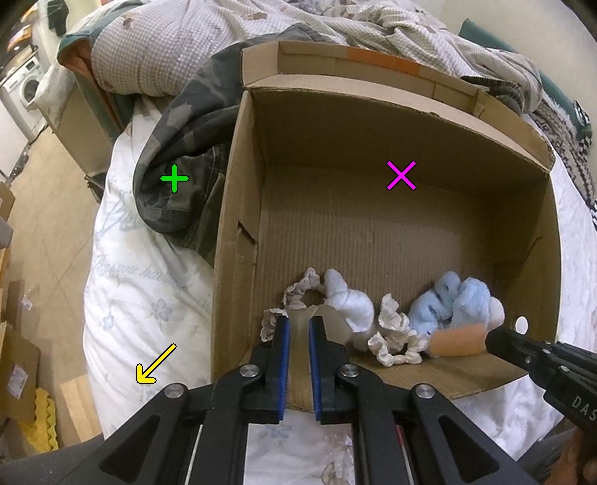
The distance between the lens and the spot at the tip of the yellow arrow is 16.9cm.
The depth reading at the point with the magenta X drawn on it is 23.0cm.
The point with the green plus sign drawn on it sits 21.5cm from the camera.
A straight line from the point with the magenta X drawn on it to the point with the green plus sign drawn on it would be 22.6cm long.
